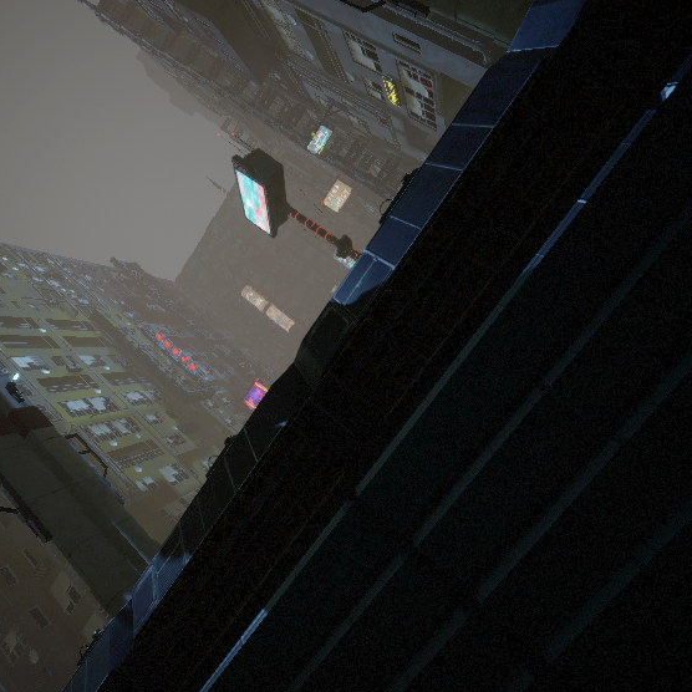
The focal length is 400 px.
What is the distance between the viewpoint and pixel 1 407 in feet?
43.1

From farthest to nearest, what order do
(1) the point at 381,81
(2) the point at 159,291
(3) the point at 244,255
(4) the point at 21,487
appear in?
(3) the point at 244,255 → (2) the point at 159,291 → (1) the point at 381,81 → (4) the point at 21,487

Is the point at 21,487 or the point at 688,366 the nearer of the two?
the point at 688,366

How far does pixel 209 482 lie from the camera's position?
7175mm

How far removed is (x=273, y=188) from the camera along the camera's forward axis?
686 inches

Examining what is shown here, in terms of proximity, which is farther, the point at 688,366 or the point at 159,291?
the point at 159,291

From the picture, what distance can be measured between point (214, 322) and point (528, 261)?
2608 inches

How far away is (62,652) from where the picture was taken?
20498 mm

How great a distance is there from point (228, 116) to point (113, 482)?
154 ft

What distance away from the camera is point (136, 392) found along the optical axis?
38.3 meters

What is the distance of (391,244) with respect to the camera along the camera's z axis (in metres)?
6.02

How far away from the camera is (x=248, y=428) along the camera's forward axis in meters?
6.93

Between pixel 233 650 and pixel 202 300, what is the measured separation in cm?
7478

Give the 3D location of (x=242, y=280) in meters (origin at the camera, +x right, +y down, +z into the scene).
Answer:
(-18.60, -11.66, 69.99)

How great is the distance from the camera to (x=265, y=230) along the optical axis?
19333mm

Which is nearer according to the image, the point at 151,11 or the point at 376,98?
the point at 376,98

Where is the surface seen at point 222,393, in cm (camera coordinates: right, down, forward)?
(-1535, 587, 4876)

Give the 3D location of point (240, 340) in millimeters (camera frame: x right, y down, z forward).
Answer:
(-19023, -1055, 70965)

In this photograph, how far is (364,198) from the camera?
44692mm

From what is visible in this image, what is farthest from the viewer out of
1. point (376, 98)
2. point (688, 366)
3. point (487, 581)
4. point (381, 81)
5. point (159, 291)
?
point (159, 291)

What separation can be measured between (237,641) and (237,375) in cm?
5189

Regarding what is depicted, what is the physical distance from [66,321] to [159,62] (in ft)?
108

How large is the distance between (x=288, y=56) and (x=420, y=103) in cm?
1075
